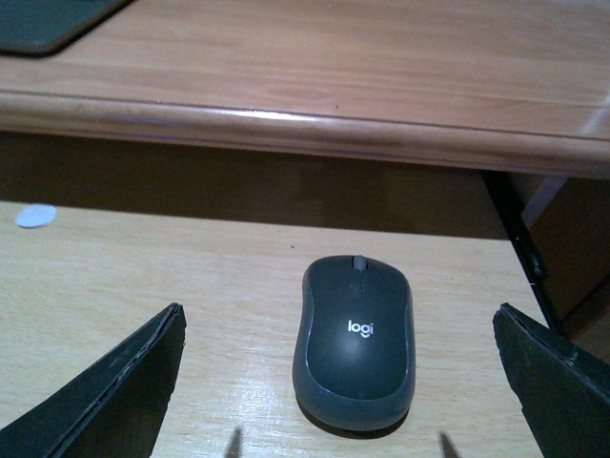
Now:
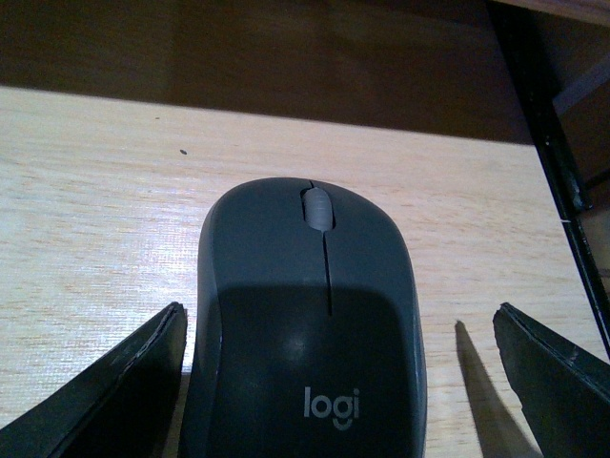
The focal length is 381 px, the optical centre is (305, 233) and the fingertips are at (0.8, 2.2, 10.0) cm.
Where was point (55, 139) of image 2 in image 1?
[232, 241]
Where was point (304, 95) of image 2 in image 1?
[358, 219]
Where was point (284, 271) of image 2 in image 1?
[341, 283]
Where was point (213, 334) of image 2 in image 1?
[309, 310]
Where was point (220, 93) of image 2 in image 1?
[311, 219]
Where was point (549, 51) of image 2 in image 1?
[512, 186]
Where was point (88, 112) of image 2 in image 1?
[247, 229]
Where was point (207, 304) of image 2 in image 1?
[306, 302]
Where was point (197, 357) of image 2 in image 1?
[301, 325]
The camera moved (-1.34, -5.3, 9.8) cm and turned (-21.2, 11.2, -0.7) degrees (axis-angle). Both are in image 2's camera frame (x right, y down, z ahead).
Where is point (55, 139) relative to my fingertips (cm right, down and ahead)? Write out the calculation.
In image 1: (232, 241)
Lens distortion: small
Without the rotation = (232, 241) rotated by (21.2, -11.2, 0.7) degrees = (143, 88)
Parallax in x = 143 - 55 = 88 px
Pixels from centre = 143 - 305 = -162 px
Depth = (focal length × move right - pixels from centre × move ahead) / parallax = (381 × (-1.34) - (-162) × 9.8) / 88 = (-510.54 - (-1587.6)) / 88 = 1077.06 / 88 = 12.2 cm
Right of the camera = (x - centre x) × depth / focal length = (55 - 305) × 12.2 / 381 = -8.0 cm
Down from the camera = (y - centre y) × depth / focal length = (139 - 233) × 12.2 / 381 = -3.0 cm
Offset = (right, down, depth) - fingertips = (-8.0, -3.0, 12.2) - (0.8, 2.2, 10.0) = (-8.8, -5.2, 2.2) cm
Between the fingers? no
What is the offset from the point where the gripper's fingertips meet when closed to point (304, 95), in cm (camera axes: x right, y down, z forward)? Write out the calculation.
In image 1: (358, 219)
Lens distortion: small
Without the rotation = (358, 219) rotated by (21.2, -11.2, 0.7) degrees = (285, 69)
Parallax in y = 69 - 95 = -26 px
Pixels from centre = 69 - 233 = -164 px
Depth = (focal length × move down - pixels from centre × move ahead) / parallax = (381 × (-5.3) - (-164) × 9.8) / (-26) = (-2019.3 - (-1607.2)) / (-26) = -412.1 / (-26) = 15.9 cm
Right of the camera = (x - centre x) × depth / focal length = (304 - 305) × 15.9 / 381 = 0.0 cm
Down from the camera = (y - centre y) × depth / focal length = (95 - 233) × 15.9 / 381 = -5.8 cm
Offset = (right, down, depth) - fingertips = (0.0, -5.8, 15.9) - (0.8, 2.2, 10.0) = (-0.8, -8.0, 5.9) cm
Between the fingers? no
